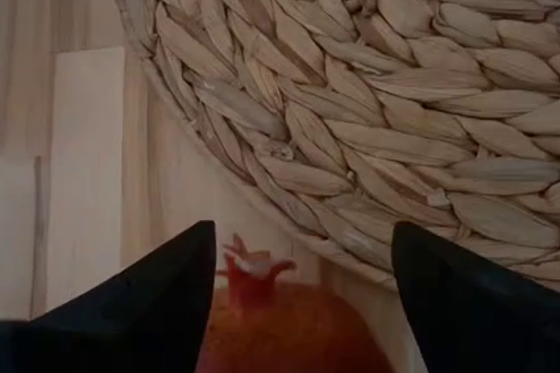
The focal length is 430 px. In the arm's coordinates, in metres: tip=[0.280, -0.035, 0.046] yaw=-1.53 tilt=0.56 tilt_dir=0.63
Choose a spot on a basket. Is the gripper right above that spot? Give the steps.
Basket: pixel (423, 77)
Spot straight below the gripper: (344, 238)
Error right in the picture ≈ 0.029 m
Error up in the picture ≈ 0.056 m
Picture right, in the arm's axes = (cos(yaw), sin(yaw)) = (cos(-1.53), sin(-1.53)) = (0.041, -0.999)
Picture up, in the arm's axes = (-sin(yaw), cos(yaw)) = (0.999, 0.041)
Move = error right * picture right + error up * picture up = 0.029 * (0.041, -0.999) + 0.056 * (0.999, 0.041) = (0.057, -0.027) m
Target = tip + move = (0.280, -0.035) + (0.057, -0.027) = (0.337, -0.062) m
Distance to move = sqrt(0.057^2 + (-0.027)^2) = 0.063 m
Lined up (within 0.02 m)? 0.063 >= 0.02, so no
